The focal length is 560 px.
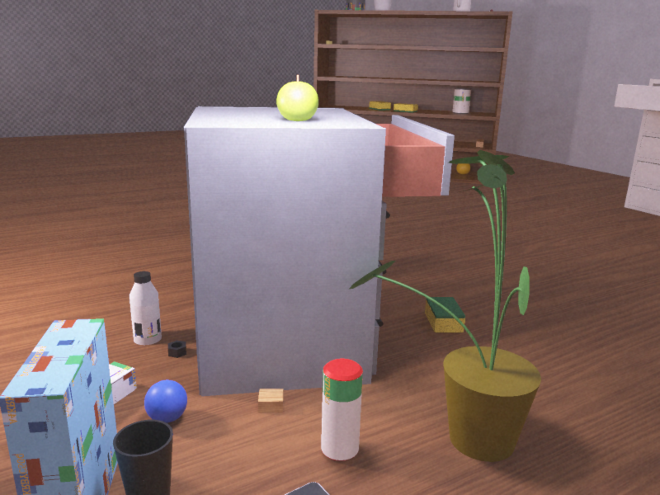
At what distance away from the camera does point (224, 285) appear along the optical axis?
2.783 feet

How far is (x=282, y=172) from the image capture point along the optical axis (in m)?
0.808

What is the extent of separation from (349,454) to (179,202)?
1.506m

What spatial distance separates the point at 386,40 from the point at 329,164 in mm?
2036

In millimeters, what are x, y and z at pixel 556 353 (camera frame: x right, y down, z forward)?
(434, 203, 1068)

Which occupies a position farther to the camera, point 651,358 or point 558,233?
point 558,233

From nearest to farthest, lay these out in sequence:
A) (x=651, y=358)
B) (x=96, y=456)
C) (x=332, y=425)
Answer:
(x=96, y=456) → (x=332, y=425) → (x=651, y=358)

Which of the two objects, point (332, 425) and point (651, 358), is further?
point (651, 358)

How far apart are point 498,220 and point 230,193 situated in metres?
0.375

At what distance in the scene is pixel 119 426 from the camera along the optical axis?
0.824 m

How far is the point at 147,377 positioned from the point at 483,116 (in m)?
1.949

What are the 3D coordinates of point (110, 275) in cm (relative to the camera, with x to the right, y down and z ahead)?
(-54.2, 7.0, 137.8)

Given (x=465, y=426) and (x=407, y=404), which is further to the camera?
(x=407, y=404)

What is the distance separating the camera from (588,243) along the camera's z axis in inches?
68.02

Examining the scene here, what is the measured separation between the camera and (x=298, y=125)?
82.1 cm

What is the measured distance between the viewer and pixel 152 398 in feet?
2.655

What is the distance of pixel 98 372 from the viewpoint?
667mm

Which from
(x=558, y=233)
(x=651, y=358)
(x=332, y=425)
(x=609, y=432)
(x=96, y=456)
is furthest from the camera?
(x=558, y=233)

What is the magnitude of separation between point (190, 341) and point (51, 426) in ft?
1.728

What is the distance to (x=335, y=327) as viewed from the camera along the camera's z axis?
0.904m

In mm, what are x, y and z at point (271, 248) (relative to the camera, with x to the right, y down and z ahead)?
(-89, 2, 842)

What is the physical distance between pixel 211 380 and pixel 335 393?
0.260 m

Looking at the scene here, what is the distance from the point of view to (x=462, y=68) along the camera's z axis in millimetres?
2597
